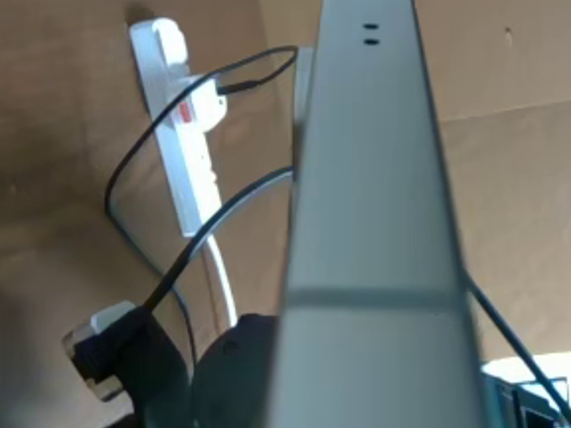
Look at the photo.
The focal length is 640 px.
How far is point (220,144) from me, looking through this camera? [millimetres]
Answer: 752
Does point (311,20) lie farther from the camera than point (200,180)? True or false?
Answer: True
what is distance of point (220,0) to the camera
[millimetres]
Answer: 826
